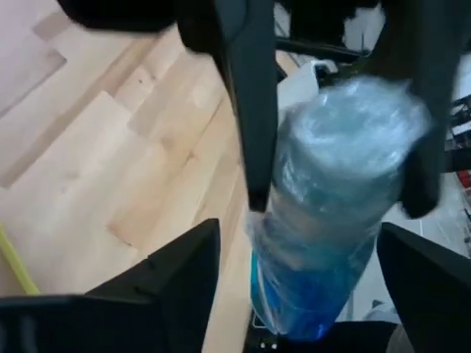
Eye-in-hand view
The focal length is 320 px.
Give the along-axis distance from the fingertip plane to the yellow brush. Reply in plain English.
The forward offset of the yellow brush from the gripper's fingertips along the approach axis is 5.0 in.

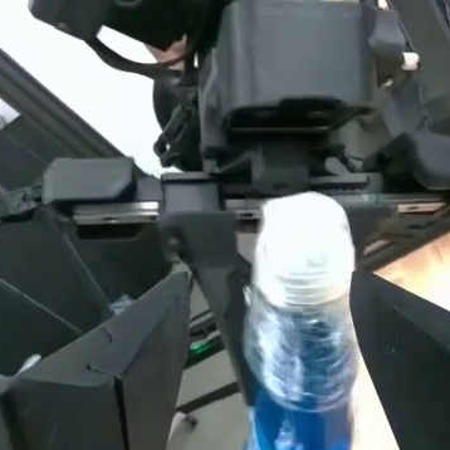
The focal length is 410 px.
Give the along-axis distance from the fingertip plane to the bottle. Reply in plain English.
The forward offset of the bottle from the gripper's fingertips along the approach axis is 0.5 in.

